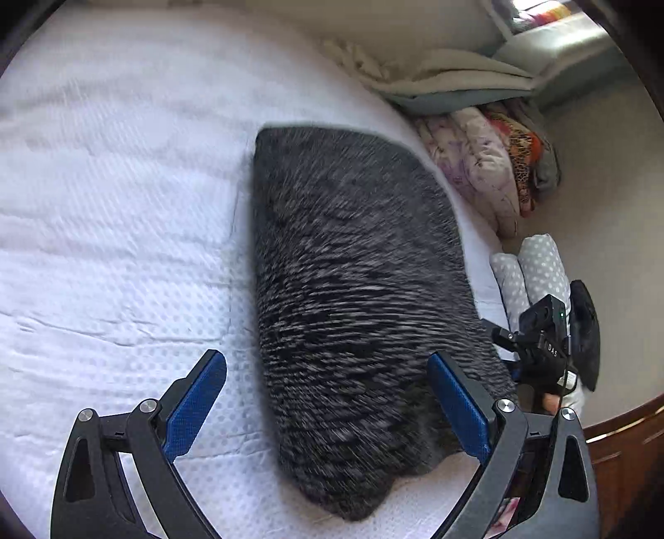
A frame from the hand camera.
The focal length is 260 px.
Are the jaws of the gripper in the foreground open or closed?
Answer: Open
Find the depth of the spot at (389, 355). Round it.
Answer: It's roughly 11 cm from the lens.
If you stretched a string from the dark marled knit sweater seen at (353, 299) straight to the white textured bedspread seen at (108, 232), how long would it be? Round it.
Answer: My estimate is 16 cm.
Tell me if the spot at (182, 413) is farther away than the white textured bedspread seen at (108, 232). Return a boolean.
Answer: False
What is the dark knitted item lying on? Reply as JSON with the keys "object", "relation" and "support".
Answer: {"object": "dark knitted item", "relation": "on", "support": "white bedspread"}
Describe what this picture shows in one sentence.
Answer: A gripper with blue pads is held over a dark marled knitted item on a white textured bedspread, with piled fabrics and another black device in the background.
